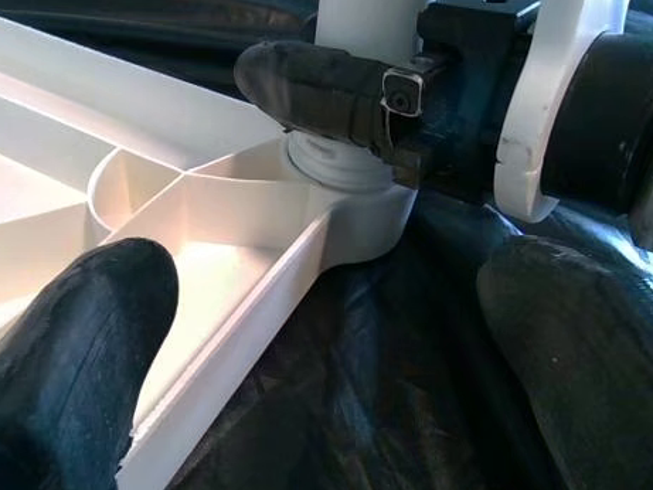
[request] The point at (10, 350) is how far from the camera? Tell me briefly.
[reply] Close to 6.1 centimetres.
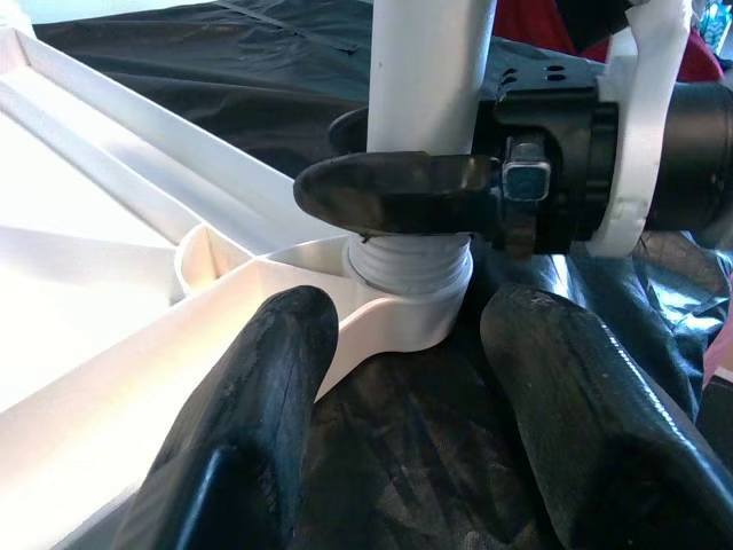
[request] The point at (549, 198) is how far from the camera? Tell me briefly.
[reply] Close to 13.2 centimetres.
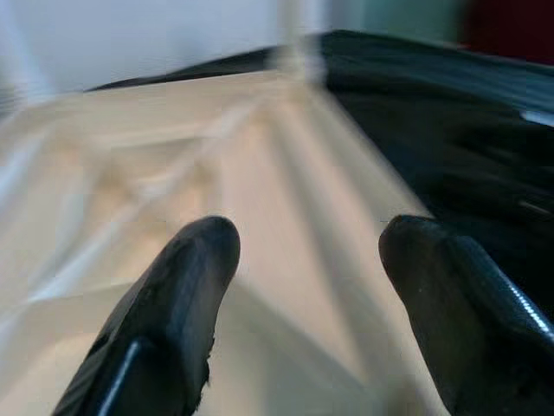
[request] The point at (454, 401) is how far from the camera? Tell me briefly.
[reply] Close to 6.6 centimetres.
